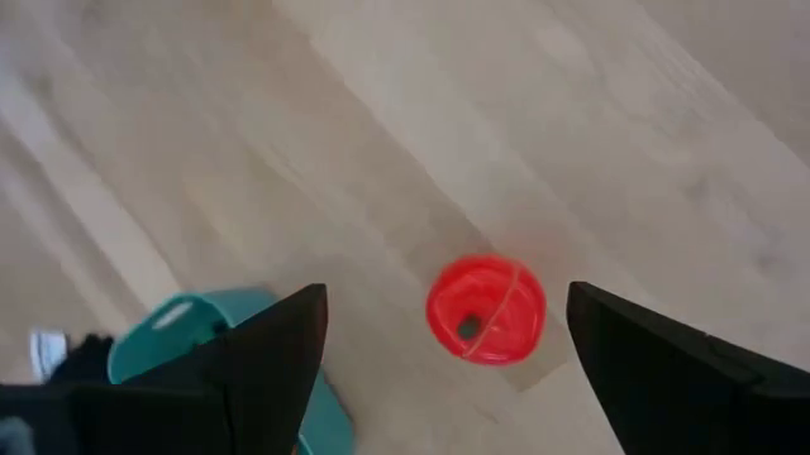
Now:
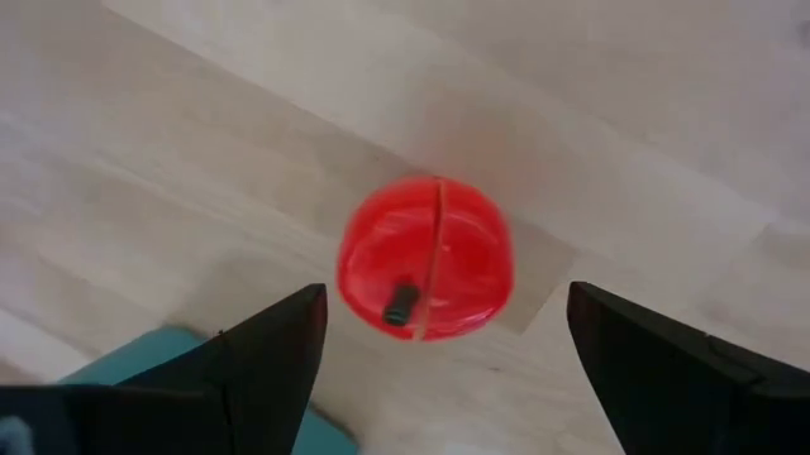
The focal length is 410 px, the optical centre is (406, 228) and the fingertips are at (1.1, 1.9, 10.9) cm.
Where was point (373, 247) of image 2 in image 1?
[463, 287]
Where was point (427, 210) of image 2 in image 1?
[504, 277]
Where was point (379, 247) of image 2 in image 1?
[466, 288]
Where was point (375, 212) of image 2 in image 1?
[469, 266]
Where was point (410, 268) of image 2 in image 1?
[481, 308]
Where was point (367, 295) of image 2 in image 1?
[446, 316]
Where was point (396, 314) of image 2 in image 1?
[464, 333]
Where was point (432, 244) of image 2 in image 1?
[500, 299]
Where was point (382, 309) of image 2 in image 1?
[455, 328]
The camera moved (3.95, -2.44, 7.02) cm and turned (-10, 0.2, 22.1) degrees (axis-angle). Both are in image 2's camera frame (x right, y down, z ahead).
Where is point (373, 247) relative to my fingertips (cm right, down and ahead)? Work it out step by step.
Match in image 1: (463, 287)
Lens distortion: small
With the camera's turn undone = (463, 287) rotated by (10, -0.2, -22.1) degrees = (466, 191)
Parallax in x = 466 - 373 = 93 px
Pixels from centre = 466 - 406 = 60 px
Depth = (focal length · move right - pixels from centre · move ahead) / parallax = (410 · 3.95 - 60 · 7.02) / 93 = (1619.5 - 421.2) / 93 = 1198.3 / 93 = 12.9 cm
Right of the camera = (x - centre x) · depth / focal length = (373 - 406) · 12.9 / 410 = -1.0 cm
Down from the camera = (y - centre y) · depth / focal length = (247 - 228) · 12.9 / 410 = 0.6 cm
From the fingertips = (right, down, depth) - fingertips = (-1.0, 0.6, 12.9) - (1.1, 1.9, 10.9) = (-2.1, -1.3, 2.0) cm
Between the fingers? no
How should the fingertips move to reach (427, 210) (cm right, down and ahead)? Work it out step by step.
Match in image 1: (504, 277)
Lens distortion: small
With the camera's turn undone = (504, 277) rotated by (10, -0.2, -22.1) degrees = (500, 167)
Parallax in x = 500 - 427 = 73 px
Pixels from centre = 500 - 406 = 94 px
Depth = (focal length · move right - pixels from centre · move ahead) / parallax = (410 · 3.95 - 94 · 7.02) / 73 = (1619.5 - 659.88) / 73 = 959.62 / 73 = 13.1 cm
Right of the camera = (x - centre x) · depth / focal length = (427 - 406) · 13.1 / 410 = 0.7 cm
Down from the camera = (y - centre y) · depth / focal length = (210 - 228) · 13.1 / 410 = -0.6 cm
From the fingertips = (right, down, depth) - fingertips = (0.7, -0.6, 13.1) - (1.1, 1.9, 10.9) = (-0.4, -2.5, 2.2) cm
Between the fingers? no
